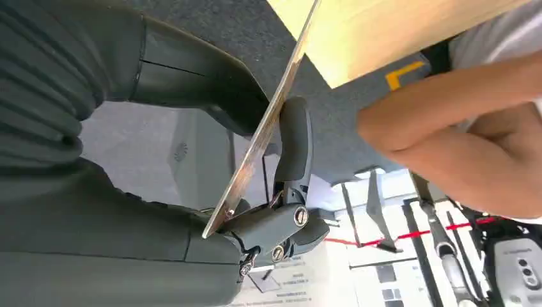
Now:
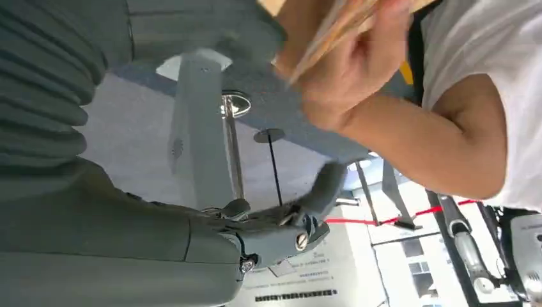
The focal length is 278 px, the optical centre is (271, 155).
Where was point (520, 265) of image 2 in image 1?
[502, 288]
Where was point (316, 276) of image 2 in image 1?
[294, 297]
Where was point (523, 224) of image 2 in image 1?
[505, 250]
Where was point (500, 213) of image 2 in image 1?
[484, 238]
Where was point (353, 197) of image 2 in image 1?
[335, 218]
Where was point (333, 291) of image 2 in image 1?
out of view
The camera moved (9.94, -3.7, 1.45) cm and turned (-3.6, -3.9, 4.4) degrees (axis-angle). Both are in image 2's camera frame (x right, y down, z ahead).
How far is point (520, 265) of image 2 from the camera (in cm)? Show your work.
Same point in image 1: (502, 288)
Lens distortion: small
Without the rotation = (502, 288) rotated by (3.6, 3.9, -4.4) degrees = (539, 255)
Shift in x = 539 - 520 = 19 px
Pixels from centre = 539 - 271 = 268 px
Depth = (focal length · move right - pixels from centre · move ahead) / shift = (278 · 9.94 - 268 · 1.45) / 19 = (2763.32 - 388.6) / 19 = 2374.72 / 19 = 125.0 cm
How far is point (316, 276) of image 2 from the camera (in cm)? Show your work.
Same point in image 1: (294, 297)
Lens distortion: small
Without the rotation = (294, 297) rotated by (3.6, 3.9, -4.4) degrees = (322, 274)
Shift in x = 322 - 316 = 6 px, too small to triangulate
Estimated depth ≈ 506.8 cm
